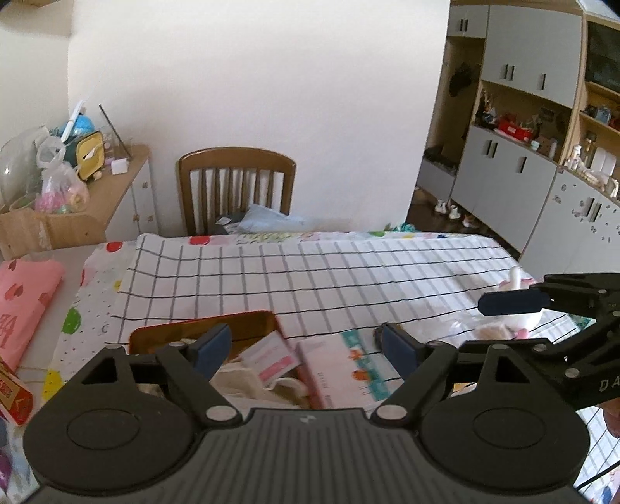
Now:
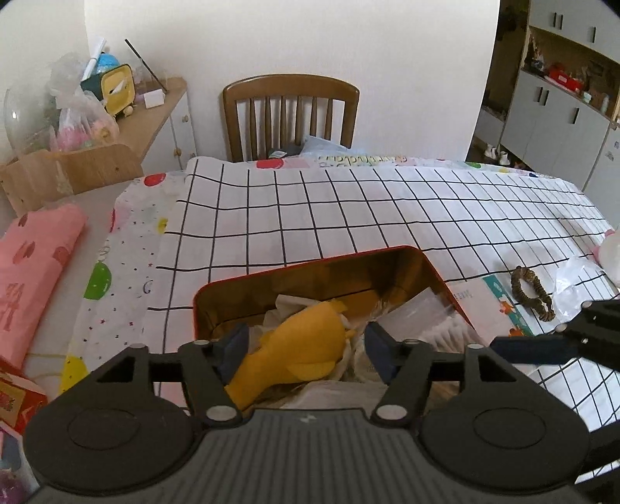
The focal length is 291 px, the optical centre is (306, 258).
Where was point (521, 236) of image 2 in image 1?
[403, 296]
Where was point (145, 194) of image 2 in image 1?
[107, 259]
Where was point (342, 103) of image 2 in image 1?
[281, 175]
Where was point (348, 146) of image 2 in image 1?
[286, 214]
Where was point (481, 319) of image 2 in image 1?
[330, 362]
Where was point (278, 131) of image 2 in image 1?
[225, 199]
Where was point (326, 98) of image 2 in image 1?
[268, 170]
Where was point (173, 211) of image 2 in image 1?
[125, 276]
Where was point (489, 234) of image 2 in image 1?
[368, 296]
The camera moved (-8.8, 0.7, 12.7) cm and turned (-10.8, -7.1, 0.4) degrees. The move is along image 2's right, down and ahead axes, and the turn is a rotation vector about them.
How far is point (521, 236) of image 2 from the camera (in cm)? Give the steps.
In image 1: (403, 296)
Lens distortion: too large to triangulate
Estimated depth ~ 34.3 cm
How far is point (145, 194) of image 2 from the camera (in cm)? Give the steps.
In image 1: (107, 259)
Lens distortion: too large to triangulate
Estimated depth ~ 37.1 cm
